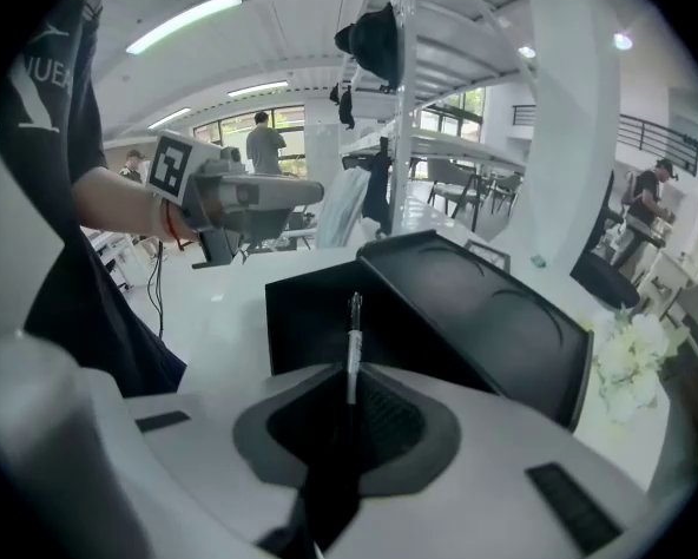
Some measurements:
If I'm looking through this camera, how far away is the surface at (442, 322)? approx. 12.7 centimetres
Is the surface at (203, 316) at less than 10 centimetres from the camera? no
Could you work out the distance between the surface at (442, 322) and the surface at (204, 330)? approx. 28.9 centimetres
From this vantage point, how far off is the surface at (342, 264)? approx. 20.6 centimetres
